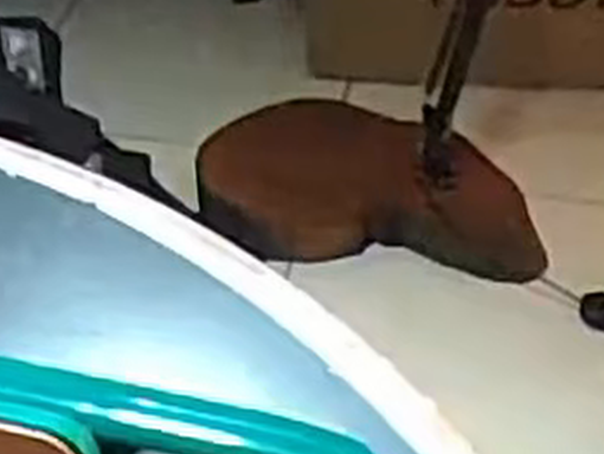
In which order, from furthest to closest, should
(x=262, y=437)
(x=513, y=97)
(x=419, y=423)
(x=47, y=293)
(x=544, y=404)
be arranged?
1. (x=513, y=97)
2. (x=544, y=404)
3. (x=47, y=293)
4. (x=419, y=423)
5. (x=262, y=437)

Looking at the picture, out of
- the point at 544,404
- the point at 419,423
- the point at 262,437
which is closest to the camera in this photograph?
the point at 262,437

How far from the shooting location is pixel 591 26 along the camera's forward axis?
1.588m

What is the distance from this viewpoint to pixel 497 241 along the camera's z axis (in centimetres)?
141.8

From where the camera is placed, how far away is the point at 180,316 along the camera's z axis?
619 mm

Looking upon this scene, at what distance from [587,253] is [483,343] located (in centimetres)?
14.2

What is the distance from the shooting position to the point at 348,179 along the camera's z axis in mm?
1454

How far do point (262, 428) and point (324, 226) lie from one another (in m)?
0.928

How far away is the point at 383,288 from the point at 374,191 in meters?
0.105

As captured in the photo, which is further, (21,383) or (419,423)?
(419,423)

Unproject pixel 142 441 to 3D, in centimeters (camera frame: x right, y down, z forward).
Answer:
(-5.8, 7.8, 49.9)

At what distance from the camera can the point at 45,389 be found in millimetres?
518

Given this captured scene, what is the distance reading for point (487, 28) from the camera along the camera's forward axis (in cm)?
158.1

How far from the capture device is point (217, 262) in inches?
25.68

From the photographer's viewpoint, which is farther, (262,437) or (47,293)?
(47,293)

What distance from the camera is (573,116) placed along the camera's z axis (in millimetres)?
1589

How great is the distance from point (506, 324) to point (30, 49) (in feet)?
1.796

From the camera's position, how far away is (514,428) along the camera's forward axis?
54.71 inches

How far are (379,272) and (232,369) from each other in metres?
0.809

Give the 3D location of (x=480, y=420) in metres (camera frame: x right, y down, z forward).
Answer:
(0.175, 0.191, 1.394)

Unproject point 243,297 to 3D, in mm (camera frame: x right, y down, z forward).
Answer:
(-27, 32, 623)

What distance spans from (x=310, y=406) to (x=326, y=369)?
17 millimetres

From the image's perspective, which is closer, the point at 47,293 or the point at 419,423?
the point at 419,423
